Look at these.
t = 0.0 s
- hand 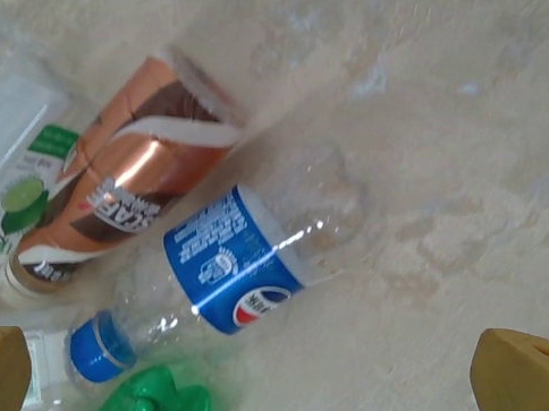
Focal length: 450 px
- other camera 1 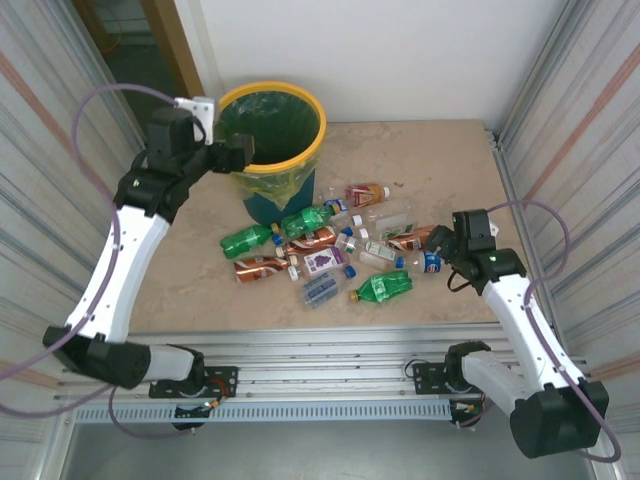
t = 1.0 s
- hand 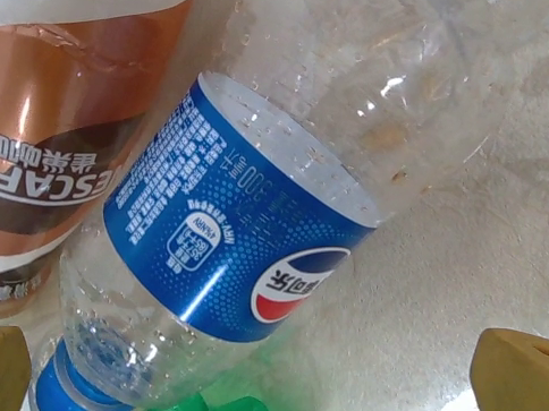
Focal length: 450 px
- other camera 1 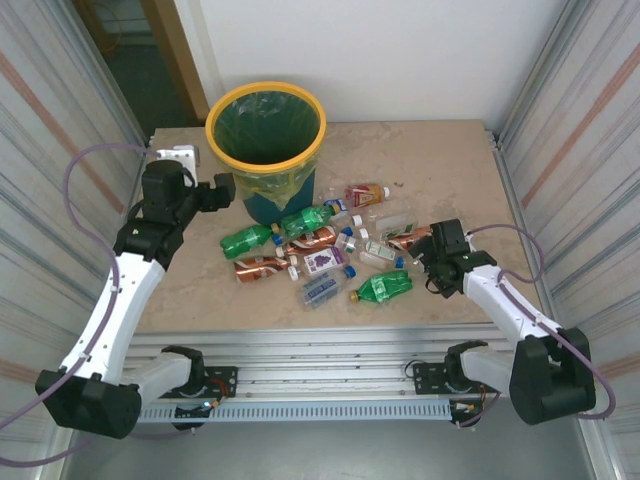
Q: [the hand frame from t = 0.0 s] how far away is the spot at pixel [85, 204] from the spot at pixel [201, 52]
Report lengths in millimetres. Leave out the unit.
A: 112
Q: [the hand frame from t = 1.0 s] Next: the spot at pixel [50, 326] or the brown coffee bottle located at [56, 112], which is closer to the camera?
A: brown coffee bottle located at [56, 112]
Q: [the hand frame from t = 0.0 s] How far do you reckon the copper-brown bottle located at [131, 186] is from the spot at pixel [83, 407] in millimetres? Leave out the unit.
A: 113
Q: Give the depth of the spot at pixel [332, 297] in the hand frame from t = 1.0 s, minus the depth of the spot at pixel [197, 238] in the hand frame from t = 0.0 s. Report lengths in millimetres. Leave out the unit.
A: -43
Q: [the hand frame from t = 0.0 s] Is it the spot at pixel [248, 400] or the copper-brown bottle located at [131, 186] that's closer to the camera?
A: copper-brown bottle located at [131, 186]
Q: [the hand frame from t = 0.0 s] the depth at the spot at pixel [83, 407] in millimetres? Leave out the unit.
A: 216
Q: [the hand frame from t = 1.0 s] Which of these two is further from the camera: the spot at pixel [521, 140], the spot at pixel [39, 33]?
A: spot at pixel [521, 140]
